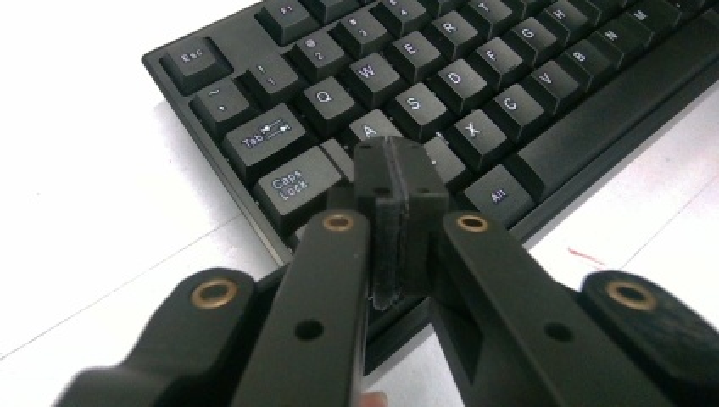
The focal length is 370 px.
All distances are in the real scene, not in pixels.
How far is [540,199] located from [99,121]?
6.14 inches

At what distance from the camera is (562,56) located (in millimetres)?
135

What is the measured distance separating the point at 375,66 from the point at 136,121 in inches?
3.54

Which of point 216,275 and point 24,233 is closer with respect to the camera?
point 216,275

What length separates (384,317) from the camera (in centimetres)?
9.6

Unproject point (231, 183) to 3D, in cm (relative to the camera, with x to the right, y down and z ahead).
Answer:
(-3.8, -0.6, 11.0)

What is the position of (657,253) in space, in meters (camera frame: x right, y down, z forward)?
(0.103, 0.017, 0.125)

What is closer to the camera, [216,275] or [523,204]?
[216,275]

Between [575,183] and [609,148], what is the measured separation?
0.021 meters

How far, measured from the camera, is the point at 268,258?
0.383ft

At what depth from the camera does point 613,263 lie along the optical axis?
4.82 inches

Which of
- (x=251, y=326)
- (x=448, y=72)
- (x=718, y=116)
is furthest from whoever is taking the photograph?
(x=718, y=116)

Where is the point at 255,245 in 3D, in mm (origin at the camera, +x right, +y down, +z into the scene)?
(-33, 14, 119)

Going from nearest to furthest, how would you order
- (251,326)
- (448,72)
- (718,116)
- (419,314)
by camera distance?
1. (251,326)
2. (419,314)
3. (448,72)
4. (718,116)

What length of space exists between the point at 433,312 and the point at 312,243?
3.5cm

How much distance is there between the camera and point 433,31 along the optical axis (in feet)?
0.448

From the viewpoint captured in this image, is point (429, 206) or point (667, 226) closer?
point (429, 206)

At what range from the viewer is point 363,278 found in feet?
0.204

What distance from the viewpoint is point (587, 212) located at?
130mm

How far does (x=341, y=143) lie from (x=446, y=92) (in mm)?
41

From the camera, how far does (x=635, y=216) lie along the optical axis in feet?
0.427

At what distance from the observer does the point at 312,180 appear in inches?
4.28

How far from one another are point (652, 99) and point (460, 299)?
0.118 metres
